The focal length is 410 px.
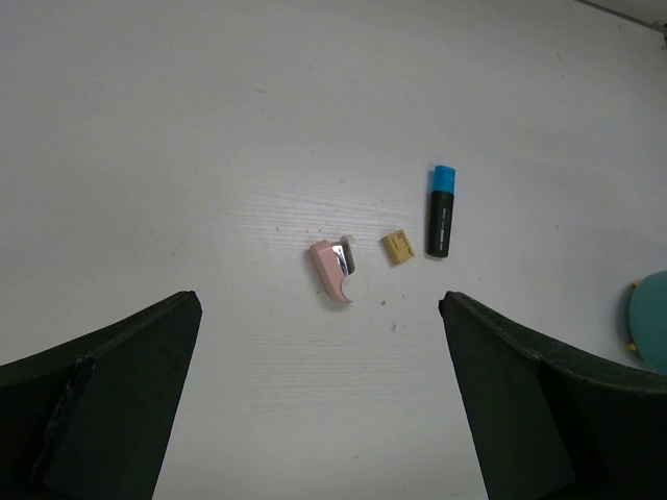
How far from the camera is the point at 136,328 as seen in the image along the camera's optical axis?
0.344 ft

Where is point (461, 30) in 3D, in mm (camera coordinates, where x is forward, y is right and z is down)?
(537, 166, -299)

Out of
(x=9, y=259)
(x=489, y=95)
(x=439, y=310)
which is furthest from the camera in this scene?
(x=489, y=95)

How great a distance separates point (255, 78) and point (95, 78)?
14.7cm

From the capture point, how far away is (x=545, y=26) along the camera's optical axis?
60.1 cm

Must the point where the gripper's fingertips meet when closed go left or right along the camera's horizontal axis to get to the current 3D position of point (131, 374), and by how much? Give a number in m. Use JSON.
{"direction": "left", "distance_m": 0.045}

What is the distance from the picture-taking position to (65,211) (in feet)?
1.100

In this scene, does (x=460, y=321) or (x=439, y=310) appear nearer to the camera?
(x=460, y=321)

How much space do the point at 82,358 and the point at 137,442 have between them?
0.108 ft

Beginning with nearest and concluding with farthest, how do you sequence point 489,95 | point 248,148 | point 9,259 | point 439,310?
1. point 9,259
2. point 248,148
3. point 439,310
4. point 489,95

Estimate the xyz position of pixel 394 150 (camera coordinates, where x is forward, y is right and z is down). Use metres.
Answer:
(0.461, 0.066, -0.119)

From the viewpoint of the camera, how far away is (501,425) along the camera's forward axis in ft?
0.327

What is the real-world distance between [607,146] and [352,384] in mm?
518

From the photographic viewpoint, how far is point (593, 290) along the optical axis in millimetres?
524

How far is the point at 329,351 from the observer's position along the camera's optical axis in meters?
0.389

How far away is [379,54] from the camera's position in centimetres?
48.2

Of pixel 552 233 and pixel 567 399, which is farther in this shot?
pixel 552 233

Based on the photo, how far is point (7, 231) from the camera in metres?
0.319

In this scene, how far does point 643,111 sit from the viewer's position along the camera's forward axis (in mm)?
641

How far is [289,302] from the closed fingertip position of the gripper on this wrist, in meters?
0.240

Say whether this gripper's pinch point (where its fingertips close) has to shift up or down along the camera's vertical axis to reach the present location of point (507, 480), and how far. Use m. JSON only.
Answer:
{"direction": "down", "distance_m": 0.038}

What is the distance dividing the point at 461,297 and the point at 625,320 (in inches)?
20.83

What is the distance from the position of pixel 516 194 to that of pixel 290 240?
11.88 inches

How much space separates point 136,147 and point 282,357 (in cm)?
23.2

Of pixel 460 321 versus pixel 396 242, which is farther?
pixel 396 242

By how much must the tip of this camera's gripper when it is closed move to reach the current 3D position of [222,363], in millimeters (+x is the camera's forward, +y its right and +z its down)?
(204, -93, 77)

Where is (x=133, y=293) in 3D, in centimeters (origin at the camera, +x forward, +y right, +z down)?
(34.1, -17.0, 3.1)
